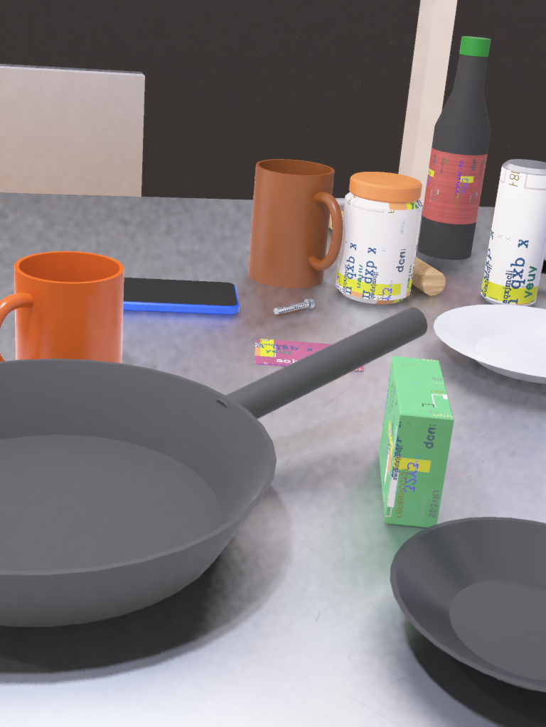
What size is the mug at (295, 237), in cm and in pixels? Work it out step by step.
Real size ≈ 13.0 cm
Opposite edges: (292, 287), (302, 160)
Size in the image = √((302 − 292)² + (287 − 160)²) = 127 px
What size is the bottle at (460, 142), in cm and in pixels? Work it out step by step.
Real size ≈ 23.3 cm
Opposite edges: (444, 259), (475, 37)
Size in the image = √((475 − 444)² + (259 − 37)²) = 224 px
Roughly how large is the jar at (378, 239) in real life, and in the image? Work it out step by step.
Real size ≈ 12.3 cm
Opposite edges: (372, 303), (386, 173)
Size in the image = √((386 − 372)² + (303 − 173)²) = 131 px
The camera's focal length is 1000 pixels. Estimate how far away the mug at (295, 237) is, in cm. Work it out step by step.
Distance = focal length × real size ÷ size in the image = 1000 × 13.0 ÷ 127 = 102.4 cm
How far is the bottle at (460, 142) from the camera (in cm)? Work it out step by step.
Distance = focal length × real size ÷ size in the image = 1000 × 23.3 ÷ 224 = 104.0 cm
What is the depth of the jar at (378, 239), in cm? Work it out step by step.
Distance = focal length × real size ÷ size in the image = 1000 × 12.3 ÷ 131 = 93.9 cm
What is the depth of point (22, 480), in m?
0.577
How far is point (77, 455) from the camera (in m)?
0.610
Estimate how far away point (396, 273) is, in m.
0.924
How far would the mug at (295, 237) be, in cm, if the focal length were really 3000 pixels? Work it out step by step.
Distance = focal length × real size ÷ size in the image = 3000 × 13.0 ÷ 127 = 307.1 cm
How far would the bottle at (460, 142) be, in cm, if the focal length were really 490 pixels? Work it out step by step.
Distance = focal length × real size ÷ size in the image = 490 × 23.3 ÷ 224 = 51.0 cm
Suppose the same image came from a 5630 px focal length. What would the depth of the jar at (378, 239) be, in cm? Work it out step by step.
Distance = focal length × real size ÷ size in the image = 5630 × 12.3 ÷ 131 = 528.6 cm
